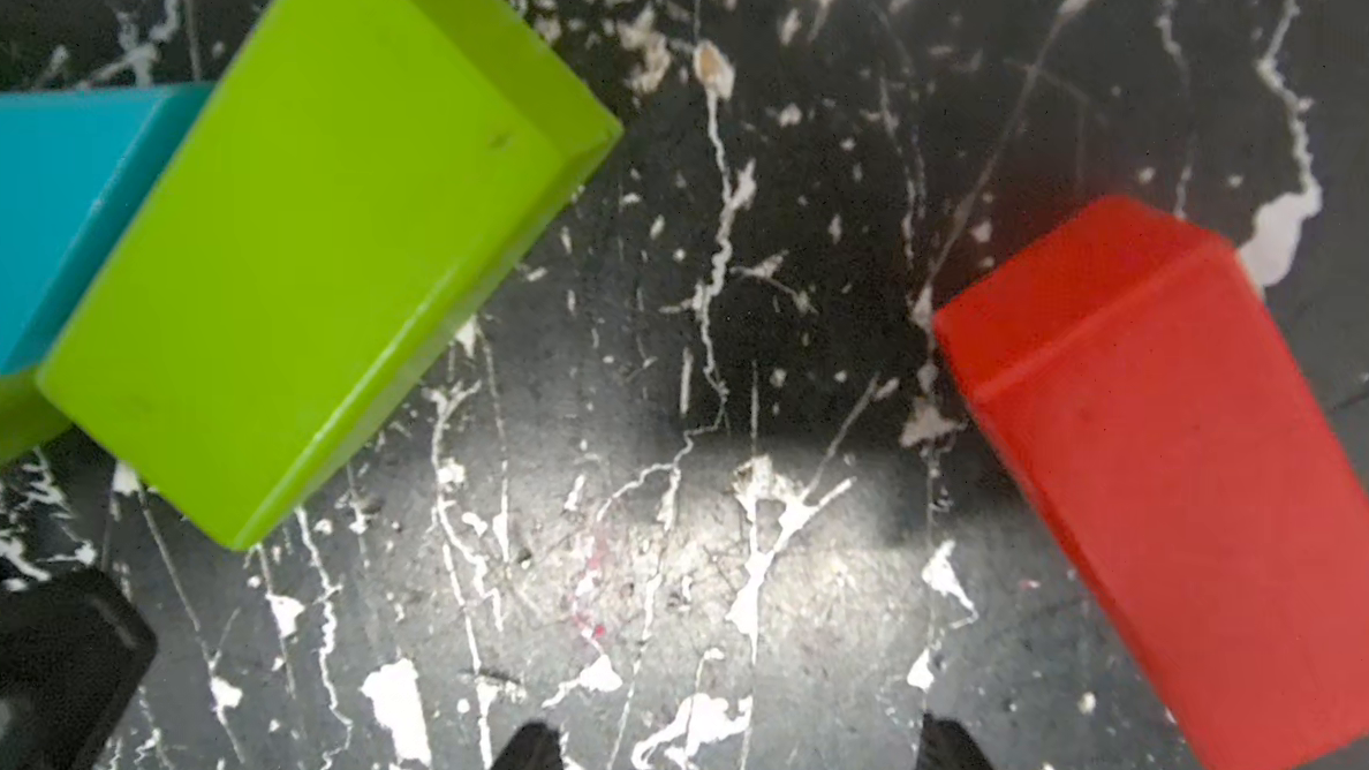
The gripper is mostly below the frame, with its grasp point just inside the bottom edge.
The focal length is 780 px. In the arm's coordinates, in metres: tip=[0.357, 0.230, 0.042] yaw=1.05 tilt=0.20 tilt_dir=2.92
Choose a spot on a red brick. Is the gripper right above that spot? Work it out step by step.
Red brick: pixel (1193, 483)
Where the gripper would land: (766, 610)
Gap right in the image ≈ 0.045 m
Gap up in the image ≈ 0.038 m
Image right, in the arm's axes = (cos(yaw), sin(yaw)) = (cos(1.05), sin(1.05)) = (0.498, 0.867)
Image up, in the arm's axes = (-sin(yaw), cos(yaw)) = (-0.867, 0.498)
Move = gap right × image right + gap up × image up = 0.045 × (0.498, 0.867) + 0.038 × (-0.867, 0.498) = (-0.011, 0.058) m
Target = tip + move = (0.357, 0.230) + (-0.011, 0.058) = (0.346, 0.288) m
Length of the move = √((-0.011)² + 0.058²) = 0.059 m
Lined up (within 0.02 m)? 0.059 ≥ 0.02, so no
